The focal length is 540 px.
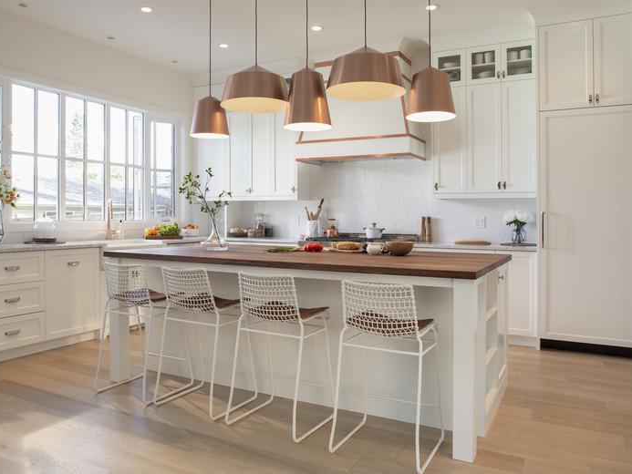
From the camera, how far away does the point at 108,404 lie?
329cm

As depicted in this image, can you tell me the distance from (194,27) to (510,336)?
13.3ft

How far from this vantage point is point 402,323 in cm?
256

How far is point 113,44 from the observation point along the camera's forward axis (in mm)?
5401

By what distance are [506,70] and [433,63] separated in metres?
0.71

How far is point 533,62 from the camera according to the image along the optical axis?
16.1 ft

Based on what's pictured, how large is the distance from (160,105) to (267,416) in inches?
169

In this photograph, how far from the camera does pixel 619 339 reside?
4452mm

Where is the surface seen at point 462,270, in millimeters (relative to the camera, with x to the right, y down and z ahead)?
(696, 158, 2563)

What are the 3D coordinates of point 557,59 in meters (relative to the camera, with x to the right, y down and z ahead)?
(2.05, -1.50, 4.60)

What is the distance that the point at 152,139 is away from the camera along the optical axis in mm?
6296

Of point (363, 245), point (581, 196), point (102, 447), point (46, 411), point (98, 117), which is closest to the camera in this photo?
point (102, 447)

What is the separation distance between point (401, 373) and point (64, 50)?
4.36 meters

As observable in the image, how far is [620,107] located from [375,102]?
2.10m

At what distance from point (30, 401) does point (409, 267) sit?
99.1 inches

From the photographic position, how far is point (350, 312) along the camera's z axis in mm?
2735

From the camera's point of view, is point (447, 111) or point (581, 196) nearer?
point (447, 111)

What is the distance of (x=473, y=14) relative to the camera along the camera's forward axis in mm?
4719

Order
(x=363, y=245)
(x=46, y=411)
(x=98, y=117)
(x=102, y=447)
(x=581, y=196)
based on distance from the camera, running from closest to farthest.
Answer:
(x=102, y=447), (x=46, y=411), (x=363, y=245), (x=581, y=196), (x=98, y=117)

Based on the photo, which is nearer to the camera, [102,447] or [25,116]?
[102,447]

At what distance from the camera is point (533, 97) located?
16.3ft

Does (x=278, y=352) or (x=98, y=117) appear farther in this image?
(x=98, y=117)

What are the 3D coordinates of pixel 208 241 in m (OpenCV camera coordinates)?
(-0.80, 0.03, 3.97)
